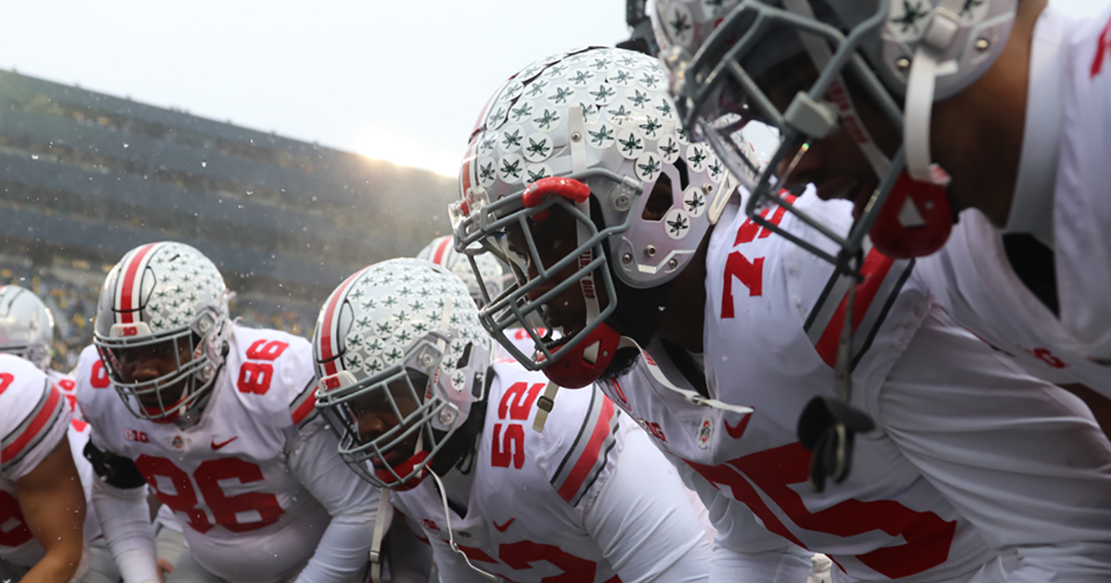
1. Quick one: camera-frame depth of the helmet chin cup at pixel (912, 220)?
3.5 ft
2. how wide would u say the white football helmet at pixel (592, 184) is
0.8 ft
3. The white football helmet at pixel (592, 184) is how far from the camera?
4.7 ft
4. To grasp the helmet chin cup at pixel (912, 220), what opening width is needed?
0.2 ft
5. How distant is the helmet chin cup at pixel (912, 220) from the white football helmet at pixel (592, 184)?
1.4 ft
